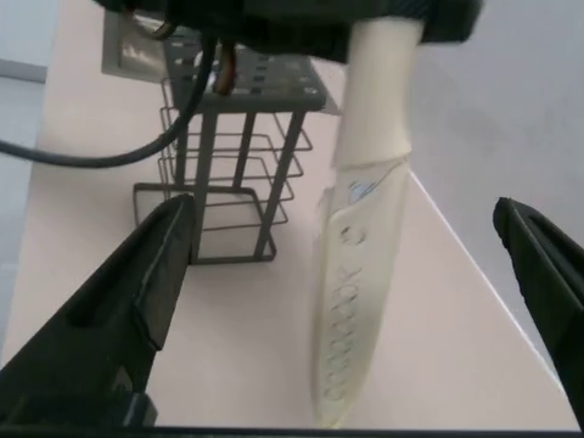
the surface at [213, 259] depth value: 47.2 cm.
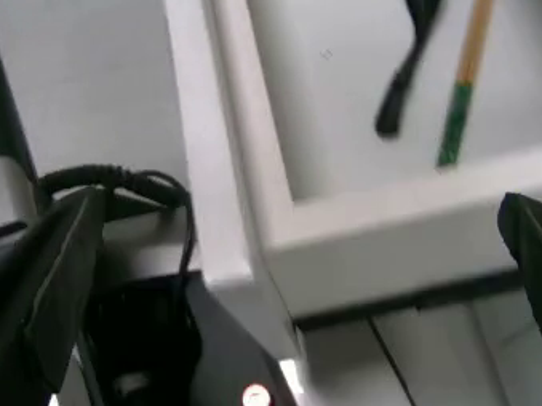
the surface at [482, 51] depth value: 43.5 cm.
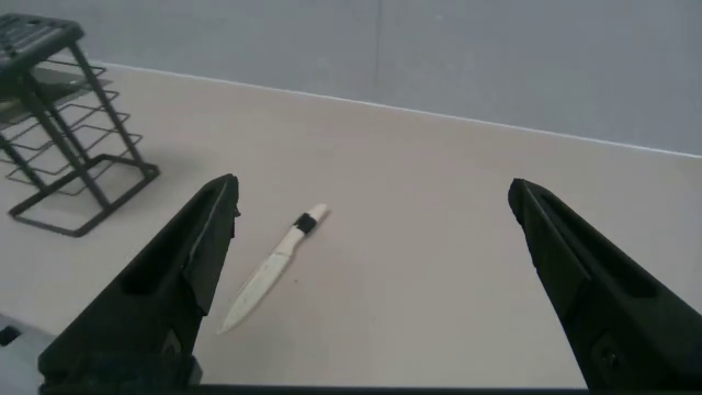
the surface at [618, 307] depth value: 7.3 cm.
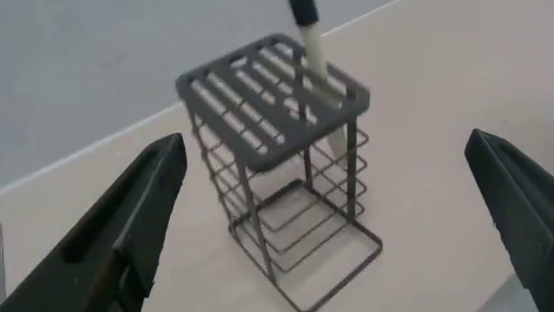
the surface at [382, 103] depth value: 58.0 cm.
